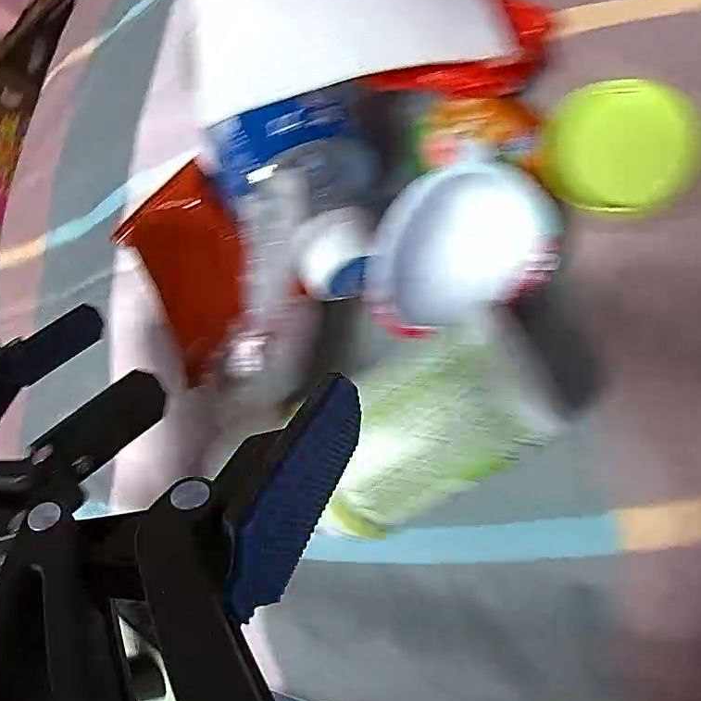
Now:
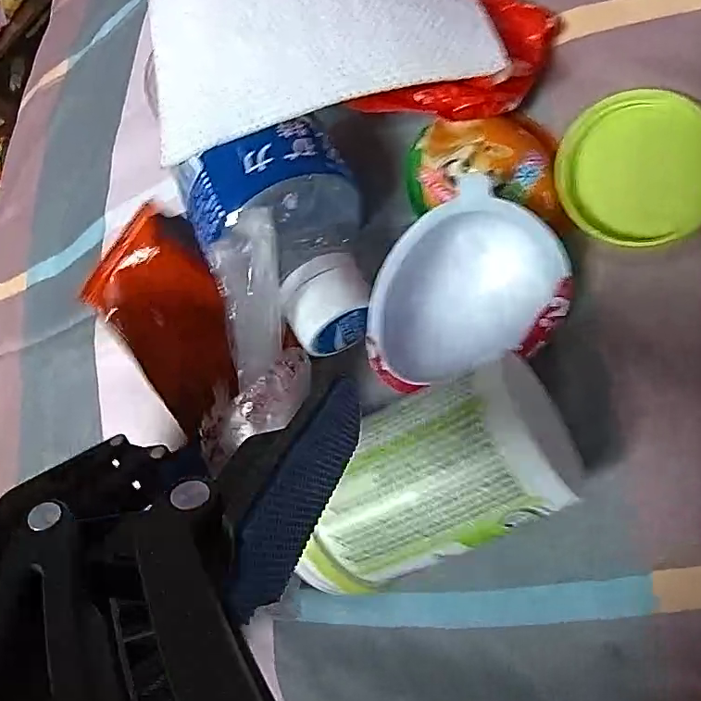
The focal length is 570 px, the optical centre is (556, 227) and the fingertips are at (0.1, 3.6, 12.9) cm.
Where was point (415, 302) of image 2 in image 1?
[415, 253]
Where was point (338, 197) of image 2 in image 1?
[356, 159]
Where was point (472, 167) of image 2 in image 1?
[478, 137]
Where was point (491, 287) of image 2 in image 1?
[486, 241]
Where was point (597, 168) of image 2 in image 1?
[585, 145]
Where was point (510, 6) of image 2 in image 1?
[516, 2]
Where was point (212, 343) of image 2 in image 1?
[233, 285]
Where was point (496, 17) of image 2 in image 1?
[503, 11]
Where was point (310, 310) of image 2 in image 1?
[320, 258]
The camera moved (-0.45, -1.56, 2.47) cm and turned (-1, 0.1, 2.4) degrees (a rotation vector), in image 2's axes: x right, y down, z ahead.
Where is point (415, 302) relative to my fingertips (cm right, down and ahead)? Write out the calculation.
In image 1: (415, 253)
Lens distortion: small
With the camera's turn undone = (415, 253) rotated by (1, -0.1, -2.4) degrees = (415, 249)
Disparity in y = 249 - 302 = -53 px
Pixels from centre = 249 - 227 = 22 px
Depth = (focal length * move down - pixels from centre * move ahead) / disparity = (570 * (-1.56) - 22 * 2.47) / (-53) = (-889.2 - 54.34) / (-53) = -943.54 / (-53) = 17.8 cm
Right of the camera = (x - centre x) * depth / focal length = (415 - 556) * 17.8 / 570 = -4.4 cm
Down from the camera = (y - centre y) * depth / focal length = (302 - 227) * 17.8 / 570 = 2.3 cm
From the fingertips = (right, down, depth) - fingertips = (-4.4, 2.3, 17.8) - (0.1, 3.6, 12.9) = (-4.5, -1.3, 4.9) cm
If I closed now, would that point be between the fingertips? no
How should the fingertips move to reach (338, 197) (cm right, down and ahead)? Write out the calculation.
In image 1: (356, 159)
Lens distortion: small
With the camera's turn undone = (356, 159) rotated by (1, -0.1, -2.4) degrees = (352, 157)
Disparity in y = 157 - 197 = -40 px
Pixels from centre = 157 - 227 = -70 px
Depth = (focal length * move down - pixels from centre * move ahead) / disparity = (570 * (-1.56) - (-70) * 2.47) / (-40) = (-889.2 - (-172.9)) / (-40) = -716.3 / (-40) = 17.9 cm
Right of the camera: about -7.2 cm
Down from the camera: about -1.0 cm
From the fingertips = (right, down, depth) - fingertips = (-7.2, -1.0, 17.9) - (0.1, 3.6, 12.9) = (-7.3, -4.6, 5.0) cm
If I closed now, would that point be between the fingertips? no
